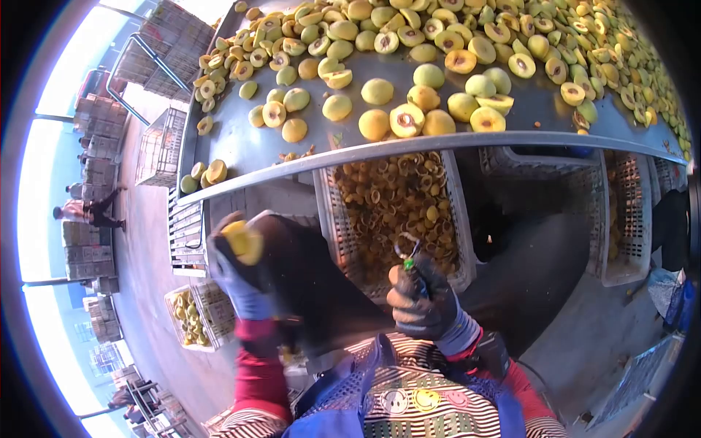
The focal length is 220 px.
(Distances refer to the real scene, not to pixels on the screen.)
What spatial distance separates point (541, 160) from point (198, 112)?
1.077 m

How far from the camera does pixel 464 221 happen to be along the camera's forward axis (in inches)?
18.24

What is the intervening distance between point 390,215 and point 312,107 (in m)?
0.379

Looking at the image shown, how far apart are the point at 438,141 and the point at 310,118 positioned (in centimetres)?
28.6

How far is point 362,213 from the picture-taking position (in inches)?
27.52

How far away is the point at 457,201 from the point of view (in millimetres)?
477

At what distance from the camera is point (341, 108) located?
39.6 cm

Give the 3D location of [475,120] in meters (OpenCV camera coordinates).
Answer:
(0.196, -0.178, 0.317)

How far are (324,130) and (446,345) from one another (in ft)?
1.468

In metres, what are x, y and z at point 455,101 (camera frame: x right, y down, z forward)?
(0.166, -0.216, 0.324)

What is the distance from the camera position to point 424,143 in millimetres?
317

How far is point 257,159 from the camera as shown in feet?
1.580

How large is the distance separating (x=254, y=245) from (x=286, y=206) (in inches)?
25.83

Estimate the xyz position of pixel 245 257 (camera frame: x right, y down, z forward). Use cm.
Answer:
(-15.7, 4.4, 27.4)

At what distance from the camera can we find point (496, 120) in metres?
0.290

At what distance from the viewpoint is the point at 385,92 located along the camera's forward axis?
0.370 metres

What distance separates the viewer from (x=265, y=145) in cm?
47.4

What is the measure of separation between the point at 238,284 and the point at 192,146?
25.17 inches
